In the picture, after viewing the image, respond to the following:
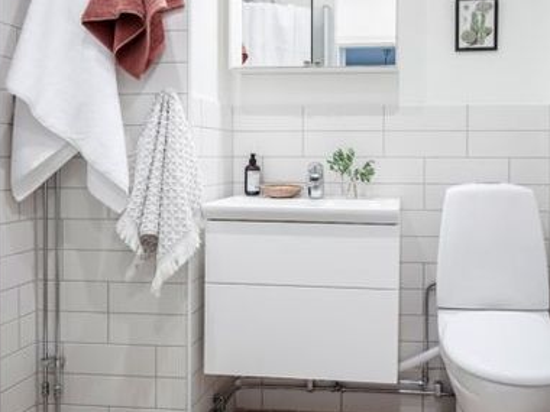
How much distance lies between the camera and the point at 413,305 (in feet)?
7.19

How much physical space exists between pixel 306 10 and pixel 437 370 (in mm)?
1556

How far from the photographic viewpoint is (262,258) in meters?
1.88

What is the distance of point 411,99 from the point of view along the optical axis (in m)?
2.16

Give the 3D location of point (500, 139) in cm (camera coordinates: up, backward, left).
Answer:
(27, -207, -90)

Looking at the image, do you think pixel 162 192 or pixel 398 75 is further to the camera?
pixel 398 75

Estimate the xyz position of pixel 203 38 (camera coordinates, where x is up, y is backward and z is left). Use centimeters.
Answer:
(60, -201, 25)

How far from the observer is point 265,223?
1870 millimetres

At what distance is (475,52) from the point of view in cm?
209

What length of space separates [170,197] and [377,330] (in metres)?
0.80

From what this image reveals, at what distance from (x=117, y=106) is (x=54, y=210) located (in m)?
0.45

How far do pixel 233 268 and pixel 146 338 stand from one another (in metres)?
0.39

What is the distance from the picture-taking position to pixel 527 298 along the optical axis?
71.4 inches

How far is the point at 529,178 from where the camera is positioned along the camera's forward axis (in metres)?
2.06

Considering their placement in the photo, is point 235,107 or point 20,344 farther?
point 235,107

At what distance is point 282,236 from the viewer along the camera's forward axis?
1853 mm

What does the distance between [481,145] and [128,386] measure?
5.19ft

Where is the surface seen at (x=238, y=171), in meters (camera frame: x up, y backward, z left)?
(0.15, -2.33, 0.14)

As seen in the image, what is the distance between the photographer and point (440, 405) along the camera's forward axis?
218cm

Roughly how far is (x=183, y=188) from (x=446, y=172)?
1028mm

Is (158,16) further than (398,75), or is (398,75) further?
(398,75)
